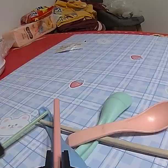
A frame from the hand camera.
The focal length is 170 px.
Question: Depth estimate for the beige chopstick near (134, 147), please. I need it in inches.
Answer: Around 6.8in.

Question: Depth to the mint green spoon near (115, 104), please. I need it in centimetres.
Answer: Around 22.4cm.

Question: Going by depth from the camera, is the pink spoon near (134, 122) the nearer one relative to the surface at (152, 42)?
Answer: Yep.

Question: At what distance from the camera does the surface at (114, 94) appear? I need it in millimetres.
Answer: Around 243mm.

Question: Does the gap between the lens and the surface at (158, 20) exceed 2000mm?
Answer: Nope.

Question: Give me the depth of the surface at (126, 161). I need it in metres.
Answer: Around 0.163m.

